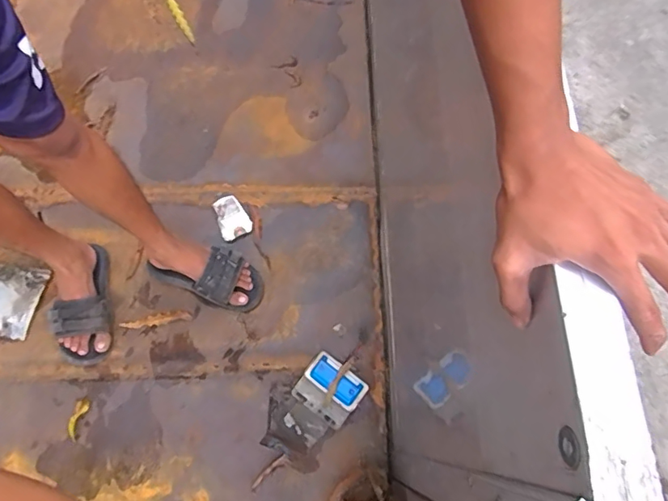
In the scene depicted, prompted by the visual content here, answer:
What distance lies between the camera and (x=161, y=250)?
98.4 centimetres

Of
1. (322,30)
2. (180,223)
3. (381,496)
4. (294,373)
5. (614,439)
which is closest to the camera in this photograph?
(614,439)

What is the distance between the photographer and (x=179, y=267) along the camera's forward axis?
102.5 centimetres

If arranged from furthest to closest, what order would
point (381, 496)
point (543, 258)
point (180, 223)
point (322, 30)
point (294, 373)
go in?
point (322, 30)
point (180, 223)
point (294, 373)
point (381, 496)
point (543, 258)

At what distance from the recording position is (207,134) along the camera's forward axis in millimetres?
1207

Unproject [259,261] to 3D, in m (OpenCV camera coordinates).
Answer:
(-0.166, 0.024, 1.111)

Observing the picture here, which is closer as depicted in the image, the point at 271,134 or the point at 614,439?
the point at 614,439

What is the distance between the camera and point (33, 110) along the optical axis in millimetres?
609

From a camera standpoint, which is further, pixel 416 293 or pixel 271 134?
pixel 271 134

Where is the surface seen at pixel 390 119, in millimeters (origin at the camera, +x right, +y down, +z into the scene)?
(139, -323, 1226)

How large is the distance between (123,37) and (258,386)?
0.976 m

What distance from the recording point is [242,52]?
1287mm

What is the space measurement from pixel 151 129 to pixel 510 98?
1109 mm

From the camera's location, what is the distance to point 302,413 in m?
0.990

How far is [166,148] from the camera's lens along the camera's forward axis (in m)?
1.203

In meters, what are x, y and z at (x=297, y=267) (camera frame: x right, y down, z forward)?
(-0.081, 0.037, 1.106)

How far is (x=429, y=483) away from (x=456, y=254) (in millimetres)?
533

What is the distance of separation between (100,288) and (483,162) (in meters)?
0.885

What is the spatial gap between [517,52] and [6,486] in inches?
14.49

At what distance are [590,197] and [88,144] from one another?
68.6cm

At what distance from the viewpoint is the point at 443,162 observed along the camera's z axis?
1.167 metres

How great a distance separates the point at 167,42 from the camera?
1299mm

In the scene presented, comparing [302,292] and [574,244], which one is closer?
[574,244]
